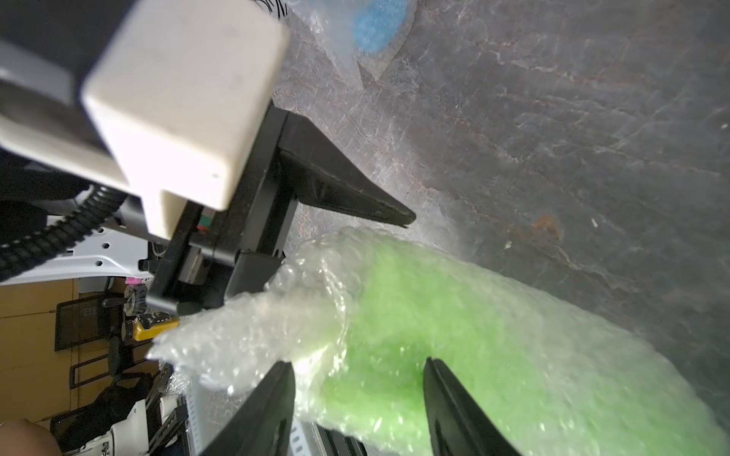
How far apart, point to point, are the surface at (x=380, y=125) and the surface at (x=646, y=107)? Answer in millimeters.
205 mm.
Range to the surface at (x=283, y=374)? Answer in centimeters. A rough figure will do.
8 cm.
